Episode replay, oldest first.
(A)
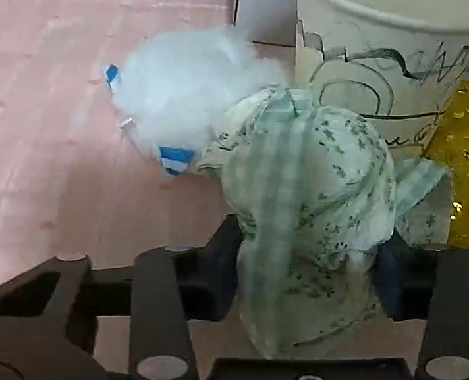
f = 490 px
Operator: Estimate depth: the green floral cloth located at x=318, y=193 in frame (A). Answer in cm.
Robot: 12.1
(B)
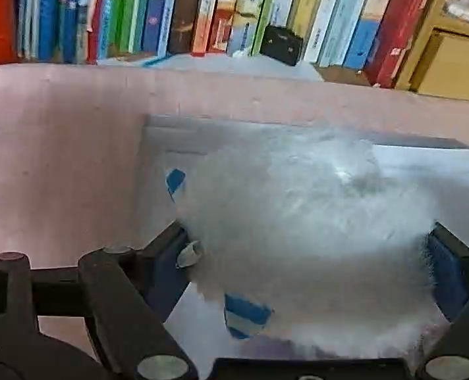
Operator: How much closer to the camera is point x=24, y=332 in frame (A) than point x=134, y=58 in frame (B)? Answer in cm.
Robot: 36.0
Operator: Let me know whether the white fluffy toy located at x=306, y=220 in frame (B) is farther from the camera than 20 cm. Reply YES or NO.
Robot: NO
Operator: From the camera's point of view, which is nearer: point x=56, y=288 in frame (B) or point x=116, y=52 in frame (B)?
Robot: point x=56, y=288 in frame (B)
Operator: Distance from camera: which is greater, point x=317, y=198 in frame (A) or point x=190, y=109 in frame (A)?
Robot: point x=190, y=109 in frame (A)
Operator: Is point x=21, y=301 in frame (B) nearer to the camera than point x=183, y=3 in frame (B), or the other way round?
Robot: point x=21, y=301 in frame (B)
